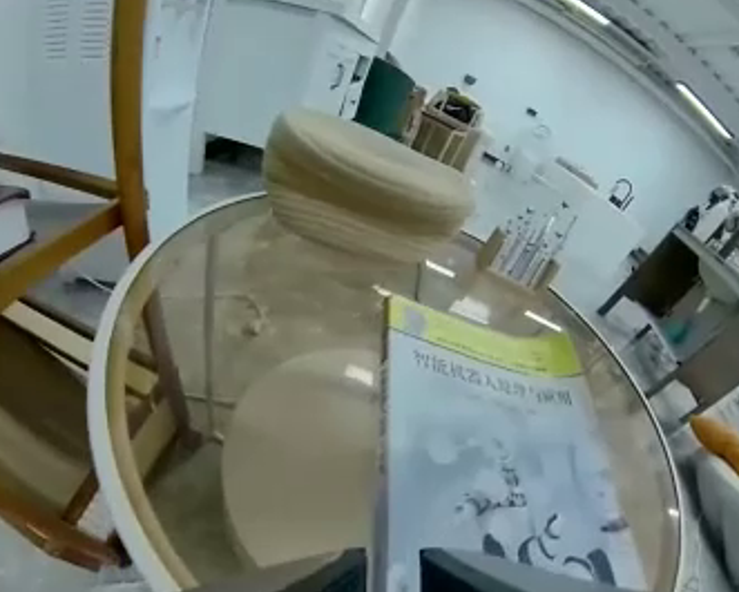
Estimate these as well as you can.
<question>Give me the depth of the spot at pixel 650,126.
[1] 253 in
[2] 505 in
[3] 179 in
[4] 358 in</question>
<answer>3</answer>
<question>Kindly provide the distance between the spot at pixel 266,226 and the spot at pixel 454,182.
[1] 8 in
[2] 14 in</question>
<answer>1</answer>
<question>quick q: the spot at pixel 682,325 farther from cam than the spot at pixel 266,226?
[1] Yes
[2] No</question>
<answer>1</answer>
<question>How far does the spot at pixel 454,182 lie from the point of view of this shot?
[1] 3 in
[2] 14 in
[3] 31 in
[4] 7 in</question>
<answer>2</answer>
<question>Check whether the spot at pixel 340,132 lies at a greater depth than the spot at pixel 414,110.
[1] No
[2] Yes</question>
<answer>1</answer>
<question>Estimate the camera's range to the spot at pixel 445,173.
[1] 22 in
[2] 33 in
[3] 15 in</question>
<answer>3</answer>
